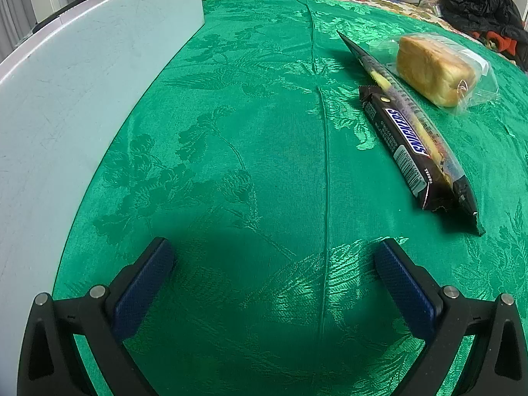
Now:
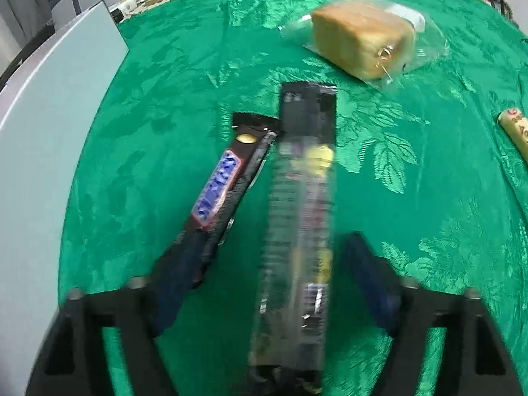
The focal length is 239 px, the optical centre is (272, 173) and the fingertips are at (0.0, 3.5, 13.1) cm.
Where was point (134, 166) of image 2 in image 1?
[219, 119]
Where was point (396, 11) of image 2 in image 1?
[468, 54]
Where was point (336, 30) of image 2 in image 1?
[421, 56]
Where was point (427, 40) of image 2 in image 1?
[485, 85]
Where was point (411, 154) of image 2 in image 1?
[475, 171]
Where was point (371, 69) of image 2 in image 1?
[447, 96]
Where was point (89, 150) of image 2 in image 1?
[154, 94]
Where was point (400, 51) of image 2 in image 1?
[468, 87]
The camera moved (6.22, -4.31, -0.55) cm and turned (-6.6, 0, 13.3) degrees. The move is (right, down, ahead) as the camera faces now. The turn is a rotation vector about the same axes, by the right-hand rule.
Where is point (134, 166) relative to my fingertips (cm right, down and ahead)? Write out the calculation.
Same point in image 1: (219, 119)
Lens distortion: too large to triangulate
Depth by eye ≈ 16.8 cm
Right of the camera ≈ -11.1 cm
Down from the camera ≈ -0.5 cm
Offset = (right, down, depth) - fingertips = (-11.1, -0.5, 16.8) - (0.0, 3.5, 13.1) = (-11.1, -4.0, 3.7) cm
If I closed now, would that point be between the fingertips? no
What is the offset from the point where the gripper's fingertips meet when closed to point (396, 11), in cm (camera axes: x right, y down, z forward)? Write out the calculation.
Same point in image 1: (468, 54)
Lens distortion: too large to triangulate
Depth by eye ≈ 13.9 cm
Right of the camera ≈ 9.9 cm
Down from the camera ≈ -13.0 cm
Offset = (right, down, depth) - fingertips = (9.9, -13.0, 13.9) - (0.0, 3.5, 13.1) = (9.9, -16.5, 0.8) cm
If I closed now, would that point be between the fingertips? no
